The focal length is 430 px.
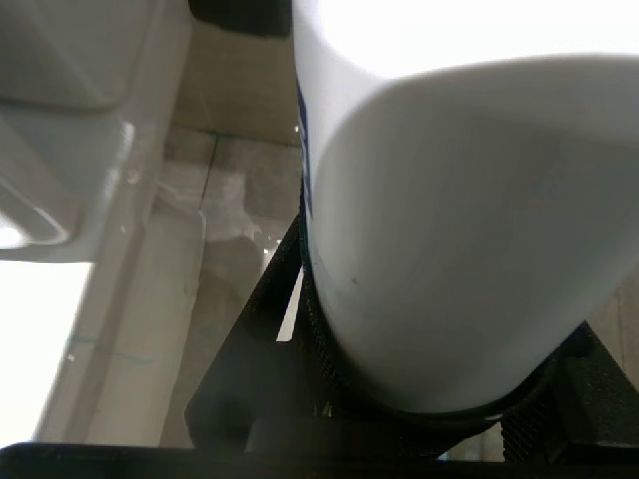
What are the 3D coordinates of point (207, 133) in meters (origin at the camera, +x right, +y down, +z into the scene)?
(-0.187, -0.180, 0.752)

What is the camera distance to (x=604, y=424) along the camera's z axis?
6.6cm

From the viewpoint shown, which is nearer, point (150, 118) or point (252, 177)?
point (150, 118)

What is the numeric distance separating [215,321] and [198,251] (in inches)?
4.28

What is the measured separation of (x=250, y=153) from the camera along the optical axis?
0.74 metres

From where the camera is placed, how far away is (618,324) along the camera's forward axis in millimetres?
653

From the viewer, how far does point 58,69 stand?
8.73 inches

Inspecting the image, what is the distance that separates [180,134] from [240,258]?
240mm

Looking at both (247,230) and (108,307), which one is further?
(247,230)

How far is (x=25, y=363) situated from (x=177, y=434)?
1.412ft

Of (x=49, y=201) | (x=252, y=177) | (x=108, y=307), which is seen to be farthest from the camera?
(x=252, y=177)

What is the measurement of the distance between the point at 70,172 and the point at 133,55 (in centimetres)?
7.8

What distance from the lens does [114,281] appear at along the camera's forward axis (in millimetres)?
277

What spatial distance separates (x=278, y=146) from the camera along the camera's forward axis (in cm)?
75.3

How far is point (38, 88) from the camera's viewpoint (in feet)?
0.78

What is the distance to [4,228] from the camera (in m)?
0.20

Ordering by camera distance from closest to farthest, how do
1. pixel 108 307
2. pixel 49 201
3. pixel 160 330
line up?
pixel 49 201 < pixel 108 307 < pixel 160 330

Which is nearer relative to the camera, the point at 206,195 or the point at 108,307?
the point at 108,307

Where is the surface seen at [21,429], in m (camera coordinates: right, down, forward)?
(-0.149, 0.096, 0.231)

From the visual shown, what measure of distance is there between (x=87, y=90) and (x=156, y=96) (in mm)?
68

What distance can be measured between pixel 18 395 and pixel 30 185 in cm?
11.4

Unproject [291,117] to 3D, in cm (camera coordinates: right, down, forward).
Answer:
(-4.1, -19.1, 68.0)

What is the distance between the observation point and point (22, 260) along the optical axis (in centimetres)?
24.8
